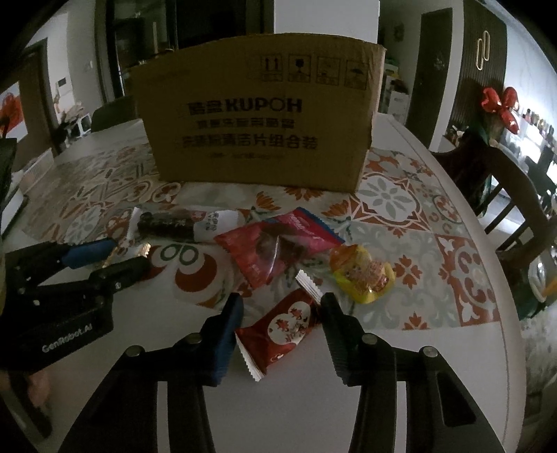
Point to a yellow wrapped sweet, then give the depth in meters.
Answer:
(362, 274), 0.127 meters

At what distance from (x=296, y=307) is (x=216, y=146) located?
0.541 feet

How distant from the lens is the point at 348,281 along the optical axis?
0.126m

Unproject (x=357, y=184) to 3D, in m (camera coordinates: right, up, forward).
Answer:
(0.074, 0.055, 0.199)

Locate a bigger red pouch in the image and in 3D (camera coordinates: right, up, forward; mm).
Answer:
[275,249], at (-4, -6, 135)

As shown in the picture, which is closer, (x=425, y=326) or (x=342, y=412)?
(x=342, y=412)

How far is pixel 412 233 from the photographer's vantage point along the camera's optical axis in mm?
175

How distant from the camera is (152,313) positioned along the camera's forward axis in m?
0.124

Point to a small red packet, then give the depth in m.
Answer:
(284, 326), 0.099 m

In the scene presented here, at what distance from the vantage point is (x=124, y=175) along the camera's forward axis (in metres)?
0.262

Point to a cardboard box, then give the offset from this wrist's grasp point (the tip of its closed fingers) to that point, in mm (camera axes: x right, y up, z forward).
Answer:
[258,115], offset (-21, 141, 29)

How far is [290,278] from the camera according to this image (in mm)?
146

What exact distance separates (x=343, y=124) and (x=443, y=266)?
149mm

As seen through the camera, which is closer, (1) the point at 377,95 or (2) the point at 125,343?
(2) the point at 125,343

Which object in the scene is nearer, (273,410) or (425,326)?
(273,410)

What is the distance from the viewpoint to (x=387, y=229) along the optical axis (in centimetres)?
17.8

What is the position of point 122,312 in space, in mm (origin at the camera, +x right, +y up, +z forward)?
(-120, -54, 122)

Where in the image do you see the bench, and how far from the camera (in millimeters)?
[348,401], 90 millimeters

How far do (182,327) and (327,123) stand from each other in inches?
7.29

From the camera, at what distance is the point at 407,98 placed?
2288mm

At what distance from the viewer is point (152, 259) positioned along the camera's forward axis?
15.6 cm

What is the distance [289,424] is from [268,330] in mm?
57
